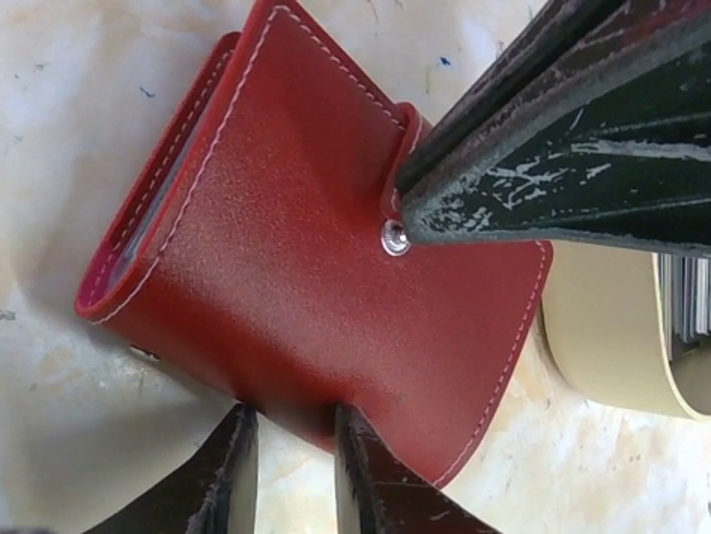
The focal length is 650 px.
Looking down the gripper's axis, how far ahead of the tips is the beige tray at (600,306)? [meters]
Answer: That'd be 0.051 meters.
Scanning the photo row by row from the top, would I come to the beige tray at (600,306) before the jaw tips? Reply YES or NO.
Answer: YES.
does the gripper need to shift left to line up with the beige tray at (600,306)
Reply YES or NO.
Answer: NO.
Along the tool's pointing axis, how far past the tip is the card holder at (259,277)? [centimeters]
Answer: That'd be 1.0 centimeters.
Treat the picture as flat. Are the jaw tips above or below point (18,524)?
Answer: In the picture, the jaw tips are above point (18,524).
